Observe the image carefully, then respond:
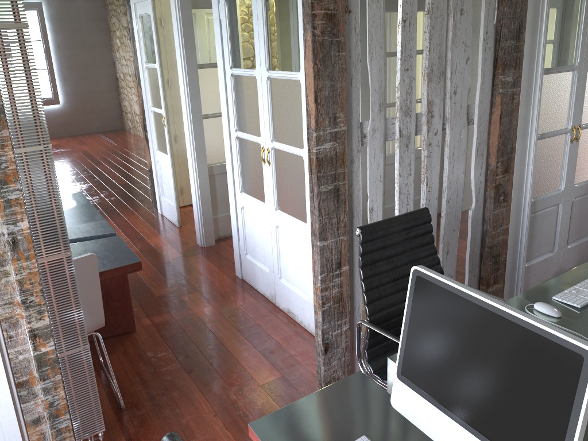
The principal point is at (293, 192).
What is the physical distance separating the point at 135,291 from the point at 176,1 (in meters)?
2.30

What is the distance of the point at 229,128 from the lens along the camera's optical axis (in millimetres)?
3652

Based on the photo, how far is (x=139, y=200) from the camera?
6.14m

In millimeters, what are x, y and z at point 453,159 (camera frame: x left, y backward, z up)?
(-897, -2851, 180)

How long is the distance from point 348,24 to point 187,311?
227cm

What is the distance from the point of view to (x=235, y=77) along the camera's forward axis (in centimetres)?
345

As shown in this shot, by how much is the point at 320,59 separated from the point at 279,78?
825 millimetres

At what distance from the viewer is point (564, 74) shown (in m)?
3.27

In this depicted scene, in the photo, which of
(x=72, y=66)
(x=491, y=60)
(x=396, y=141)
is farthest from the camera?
(x=72, y=66)

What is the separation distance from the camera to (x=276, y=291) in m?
3.53

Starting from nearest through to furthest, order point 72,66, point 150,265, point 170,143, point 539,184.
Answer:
point 539,184, point 150,265, point 170,143, point 72,66

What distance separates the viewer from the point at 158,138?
204 inches

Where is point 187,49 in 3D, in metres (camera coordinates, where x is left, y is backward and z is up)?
(0.87, -4.16, 1.16)

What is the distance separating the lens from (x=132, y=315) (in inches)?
130

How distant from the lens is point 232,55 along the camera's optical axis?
342 cm

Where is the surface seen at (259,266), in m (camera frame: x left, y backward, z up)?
(0.25, -3.69, -0.54)

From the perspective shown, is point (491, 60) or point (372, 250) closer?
point (372, 250)

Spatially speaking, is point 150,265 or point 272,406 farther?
point 150,265

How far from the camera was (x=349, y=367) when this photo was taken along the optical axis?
8.90 feet

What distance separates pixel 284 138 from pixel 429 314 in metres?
1.91

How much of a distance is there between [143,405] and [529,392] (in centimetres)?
216

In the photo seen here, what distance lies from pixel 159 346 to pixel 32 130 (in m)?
1.87

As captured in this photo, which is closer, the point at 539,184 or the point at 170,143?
the point at 539,184
